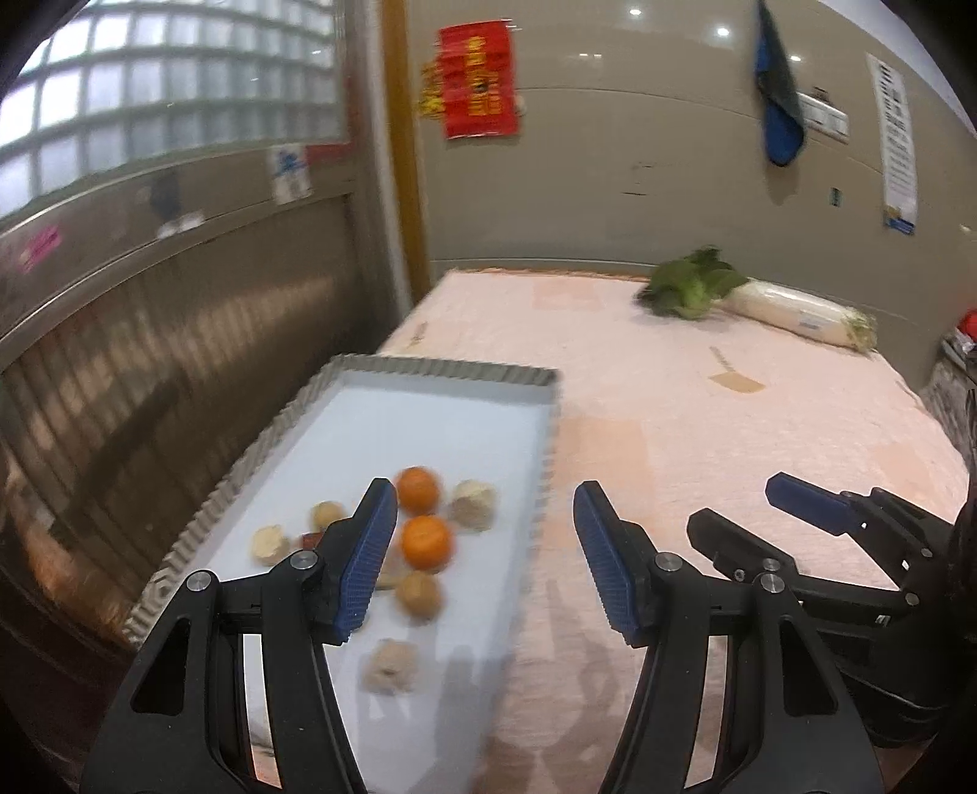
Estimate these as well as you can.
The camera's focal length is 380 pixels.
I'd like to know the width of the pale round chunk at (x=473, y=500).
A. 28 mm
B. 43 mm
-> A
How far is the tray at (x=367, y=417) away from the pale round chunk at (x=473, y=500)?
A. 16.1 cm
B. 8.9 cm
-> A
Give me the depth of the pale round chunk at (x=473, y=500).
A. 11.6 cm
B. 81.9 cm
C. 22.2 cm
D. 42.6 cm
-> C
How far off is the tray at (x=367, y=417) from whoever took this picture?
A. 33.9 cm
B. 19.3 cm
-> A
